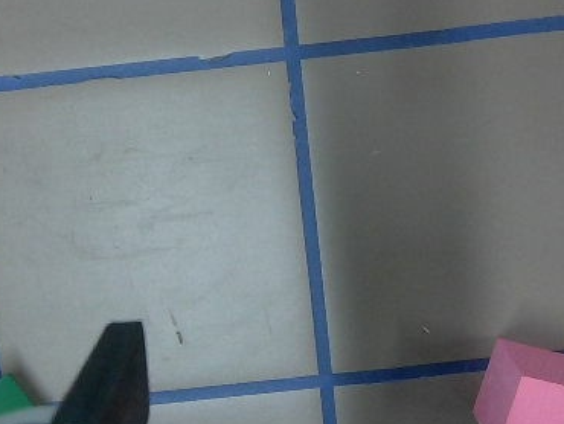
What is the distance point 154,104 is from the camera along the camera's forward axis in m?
0.483

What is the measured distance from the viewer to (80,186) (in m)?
0.497

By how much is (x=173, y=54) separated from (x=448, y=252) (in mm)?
234

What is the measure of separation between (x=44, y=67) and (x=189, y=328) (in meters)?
0.206

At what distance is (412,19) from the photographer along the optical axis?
46.5 cm

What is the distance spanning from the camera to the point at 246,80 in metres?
0.477

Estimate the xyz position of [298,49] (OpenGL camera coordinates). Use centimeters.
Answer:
(1.1, 10.9, -47.2)

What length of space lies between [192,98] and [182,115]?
0.045 feet

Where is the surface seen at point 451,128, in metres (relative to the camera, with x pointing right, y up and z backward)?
(0.116, 0.057, -0.480)

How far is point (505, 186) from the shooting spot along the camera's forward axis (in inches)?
19.23

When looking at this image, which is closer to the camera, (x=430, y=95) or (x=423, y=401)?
(x=430, y=95)

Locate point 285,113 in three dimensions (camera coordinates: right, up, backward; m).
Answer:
(0.003, 0.067, -0.482)

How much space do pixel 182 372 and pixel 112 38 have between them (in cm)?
24.0

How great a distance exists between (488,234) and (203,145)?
0.207 meters

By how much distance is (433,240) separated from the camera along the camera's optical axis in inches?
19.62

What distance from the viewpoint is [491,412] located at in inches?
19.14

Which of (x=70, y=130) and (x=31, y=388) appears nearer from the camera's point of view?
(x=70, y=130)

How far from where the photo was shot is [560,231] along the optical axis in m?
0.494

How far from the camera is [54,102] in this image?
19.08 inches

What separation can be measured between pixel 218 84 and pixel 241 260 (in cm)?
12.3

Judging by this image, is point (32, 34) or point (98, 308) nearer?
point (32, 34)
